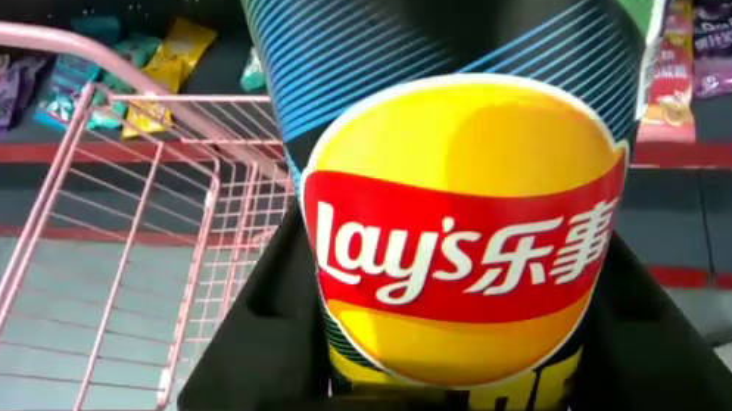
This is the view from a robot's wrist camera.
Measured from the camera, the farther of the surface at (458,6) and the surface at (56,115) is the surface at (56,115).
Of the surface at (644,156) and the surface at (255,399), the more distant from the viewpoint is the surface at (644,156).
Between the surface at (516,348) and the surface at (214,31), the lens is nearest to the surface at (516,348).
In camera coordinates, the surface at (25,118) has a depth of 1.072 meters.
